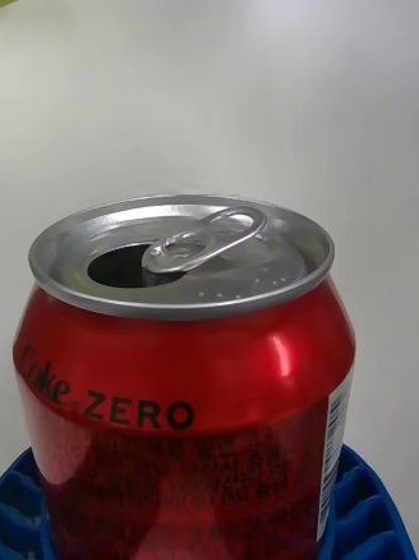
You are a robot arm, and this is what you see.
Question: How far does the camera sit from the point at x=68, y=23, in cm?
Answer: ~42.1 centimeters

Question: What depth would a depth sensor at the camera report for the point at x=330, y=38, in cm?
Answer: ~46.2 centimeters

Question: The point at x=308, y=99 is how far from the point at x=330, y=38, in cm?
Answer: ~8.8 centimeters

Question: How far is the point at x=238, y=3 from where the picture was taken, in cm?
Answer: ~46.8 centimeters

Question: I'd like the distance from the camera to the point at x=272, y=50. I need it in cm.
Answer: ~44.2 centimeters

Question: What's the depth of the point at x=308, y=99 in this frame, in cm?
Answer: ~41.8 centimeters

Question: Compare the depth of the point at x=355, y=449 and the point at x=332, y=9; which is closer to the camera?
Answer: the point at x=355, y=449

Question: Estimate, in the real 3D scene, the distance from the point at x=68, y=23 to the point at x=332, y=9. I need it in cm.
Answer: ~25.1 centimeters

